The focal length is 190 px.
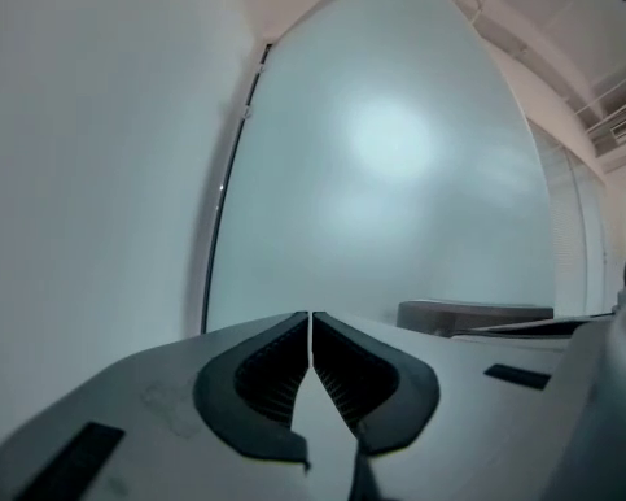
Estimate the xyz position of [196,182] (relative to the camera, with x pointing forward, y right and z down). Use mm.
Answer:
(613, -423, -235)

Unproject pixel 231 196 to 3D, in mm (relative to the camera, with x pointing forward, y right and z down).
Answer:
(698, -315, -201)

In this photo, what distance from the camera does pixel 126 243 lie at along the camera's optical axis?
1.293 feet

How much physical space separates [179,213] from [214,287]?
0.29 m

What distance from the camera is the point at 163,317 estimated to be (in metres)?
0.54

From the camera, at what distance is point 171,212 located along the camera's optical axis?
53.0cm

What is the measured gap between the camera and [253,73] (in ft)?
2.44

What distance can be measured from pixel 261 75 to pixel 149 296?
3.568ft

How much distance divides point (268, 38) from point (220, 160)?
0.93 meters

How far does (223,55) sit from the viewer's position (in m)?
0.53

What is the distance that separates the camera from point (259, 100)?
716 millimetres

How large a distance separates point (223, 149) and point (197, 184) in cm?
20.3

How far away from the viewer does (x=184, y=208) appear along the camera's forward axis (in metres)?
0.59

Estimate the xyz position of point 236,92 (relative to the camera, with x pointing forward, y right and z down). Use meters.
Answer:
(0.689, -0.358, -0.718)

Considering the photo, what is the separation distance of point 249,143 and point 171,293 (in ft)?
2.10

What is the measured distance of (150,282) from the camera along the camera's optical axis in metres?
0.49

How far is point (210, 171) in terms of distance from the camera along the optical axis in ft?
2.18
